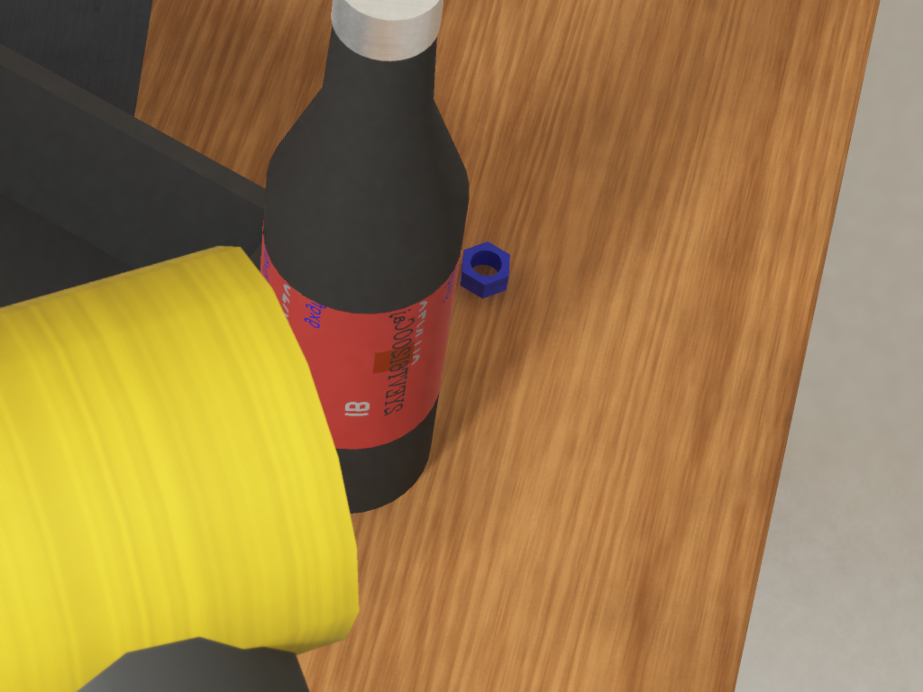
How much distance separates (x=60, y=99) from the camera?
3.220 ft

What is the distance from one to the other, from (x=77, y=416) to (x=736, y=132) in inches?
24.60

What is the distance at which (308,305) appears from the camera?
2.949 feet

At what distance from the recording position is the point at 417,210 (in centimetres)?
86.9

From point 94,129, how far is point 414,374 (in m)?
0.14

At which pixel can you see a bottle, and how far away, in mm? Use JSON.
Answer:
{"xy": [371, 241], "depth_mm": 871}

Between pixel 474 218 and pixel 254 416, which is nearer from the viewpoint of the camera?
pixel 254 416

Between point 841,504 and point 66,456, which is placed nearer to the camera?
point 66,456

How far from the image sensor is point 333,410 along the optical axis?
93.9 centimetres

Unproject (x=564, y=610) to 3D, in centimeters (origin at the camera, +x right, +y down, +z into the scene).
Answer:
(3.3, 8.5, 97.7)

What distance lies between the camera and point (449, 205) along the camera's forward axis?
0.88 metres

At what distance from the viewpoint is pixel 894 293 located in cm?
199.4

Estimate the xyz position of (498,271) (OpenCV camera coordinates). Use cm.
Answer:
(1.3, -2.6, 105.0)

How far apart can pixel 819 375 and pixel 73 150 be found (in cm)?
102.0

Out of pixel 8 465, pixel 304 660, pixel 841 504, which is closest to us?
pixel 8 465

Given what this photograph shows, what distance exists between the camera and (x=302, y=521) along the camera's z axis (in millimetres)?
506

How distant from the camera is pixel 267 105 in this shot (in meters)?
1.08

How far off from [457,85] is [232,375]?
0.60 meters
